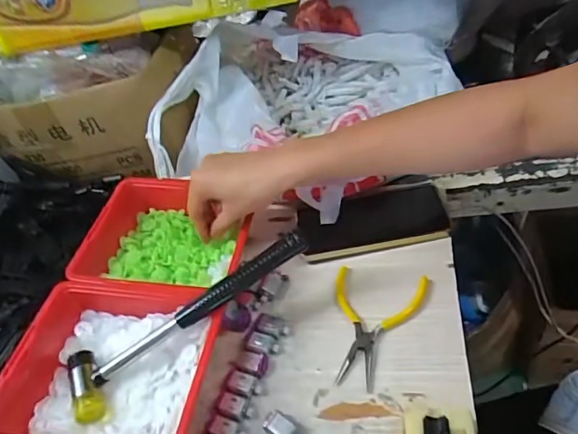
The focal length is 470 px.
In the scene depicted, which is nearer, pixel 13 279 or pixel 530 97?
pixel 530 97

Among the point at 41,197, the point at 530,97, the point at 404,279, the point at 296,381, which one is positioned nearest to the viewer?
the point at 530,97

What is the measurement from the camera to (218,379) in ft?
1.44

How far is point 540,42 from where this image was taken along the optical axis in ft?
1.67

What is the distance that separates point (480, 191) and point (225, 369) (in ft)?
1.14

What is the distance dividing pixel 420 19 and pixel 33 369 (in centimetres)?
55.4

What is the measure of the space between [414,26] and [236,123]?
0.812 feet

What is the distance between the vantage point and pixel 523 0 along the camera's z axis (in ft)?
2.15

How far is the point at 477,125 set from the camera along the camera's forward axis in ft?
1.25

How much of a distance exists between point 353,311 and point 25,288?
0.36m

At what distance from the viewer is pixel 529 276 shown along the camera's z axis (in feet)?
2.88

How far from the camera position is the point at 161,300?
447 millimetres

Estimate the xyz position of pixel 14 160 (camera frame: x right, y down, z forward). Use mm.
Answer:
(-369, -77, 650)

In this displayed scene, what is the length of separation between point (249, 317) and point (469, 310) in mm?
500

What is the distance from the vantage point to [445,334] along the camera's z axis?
41.4cm

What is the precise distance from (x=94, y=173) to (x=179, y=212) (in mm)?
178

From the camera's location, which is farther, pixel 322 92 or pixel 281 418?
pixel 322 92

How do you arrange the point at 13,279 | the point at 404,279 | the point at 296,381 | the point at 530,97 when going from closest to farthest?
the point at 530,97, the point at 296,381, the point at 404,279, the point at 13,279

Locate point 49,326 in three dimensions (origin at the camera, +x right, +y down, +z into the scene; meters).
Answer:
(-0.219, 0.100, 0.443)

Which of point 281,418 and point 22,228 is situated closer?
point 281,418

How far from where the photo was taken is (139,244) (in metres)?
0.53

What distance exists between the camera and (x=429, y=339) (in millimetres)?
414

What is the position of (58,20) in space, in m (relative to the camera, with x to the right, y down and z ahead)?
(-0.285, -0.243, 0.590)
